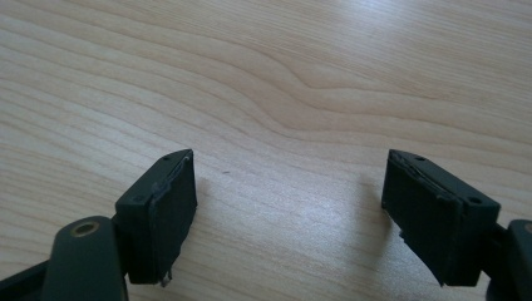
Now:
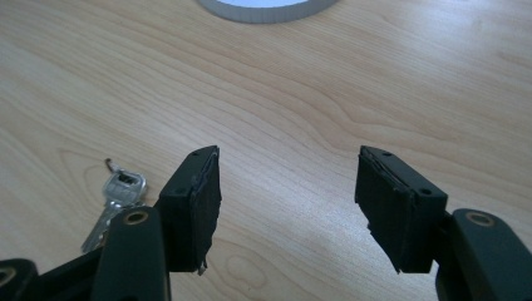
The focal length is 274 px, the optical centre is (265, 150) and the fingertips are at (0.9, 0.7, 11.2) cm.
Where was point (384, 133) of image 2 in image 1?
[355, 99]
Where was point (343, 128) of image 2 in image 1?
[296, 98]
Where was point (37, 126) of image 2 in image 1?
out of view
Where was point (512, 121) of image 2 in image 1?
[510, 65]
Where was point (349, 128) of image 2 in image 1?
[305, 97]
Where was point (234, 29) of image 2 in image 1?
out of view
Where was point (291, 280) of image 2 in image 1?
out of view
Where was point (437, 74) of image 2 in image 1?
[404, 14]
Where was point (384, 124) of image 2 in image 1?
[352, 87]
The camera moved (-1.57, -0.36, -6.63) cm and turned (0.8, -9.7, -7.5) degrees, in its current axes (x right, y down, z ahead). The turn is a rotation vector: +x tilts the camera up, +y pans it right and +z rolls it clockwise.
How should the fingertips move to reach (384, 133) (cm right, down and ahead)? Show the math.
Same point in image 1: (355, 99)
Lens distortion: small
With the camera's turn undone = (355, 99) rotated by (-0.8, 9.7, 7.5) degrees = (416, 115)
Shift in x = 416 − 384 = 32 px
Pixels from centre = 416 − 265 = 151 px
Depth = (focal length × move right − pixels from centre × move ahead) ÷ shift = (274 × (-1.57) − 151 × (-6.63)) ÷ 32 = (-430.18 − (-1001.13)) ÷ 32 = 570.95 ÷ 32 = 17.8 cm
Right of the camera = (x − centre x) × depth ÷ focal length = (384 − 265) × 17.8 ÷ 274 = 7.7 cm
Down from the camera = (y − centre y) × depth ÷ focal length = (133 − 150) × 17.8 ÷ 274 = -1.1 cm
From the fingertips = (right, down, depth) − fingertips = (7.7, -1.1, 17.8) − (0.9, 0.7, 11.2) = (6.8, -1.8, 6.6) cm
Would closing now pinch that exact spot? no
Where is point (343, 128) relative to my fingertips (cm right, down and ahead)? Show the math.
Same point in image 1: (296, 98)
Lens distortion: small
With the camera's turn undone = (296, 98) rotated by (-0.8, 9.7, 7.5) degrees = (351, 108)
Shift in y = 108 − 128 = -20 px
Pixels from centre = 108 − 150 = -42 px
Depth = (focal length × move down − pixels from centre × move ahead) ÷ shift = (274 × (-0.36) − (-42) × (-6.63)) ÷ (-20) = (-98.64 − 278.46) ÷ (-20) = -377.1 ÷ (-20) = 18.9 cm
Right of the camera = (x − centre x) × depth ÷ focal length = (343 − 265) × 18.9 ÷ 274 = 5.4 cm
Down from the camera = (y − centre y) × depth ÷ focal length = (128 − 150) × 18.9 ÷ 274 = -1.5 cm
From the fingertips = (right, down, depth) − fingertips = (5.4, -1.5, 18.9) − (0.9, 0.7, 11.2) = (4.5, -2.2, 7.7) cm
Would closing now pinch that exact spot? no
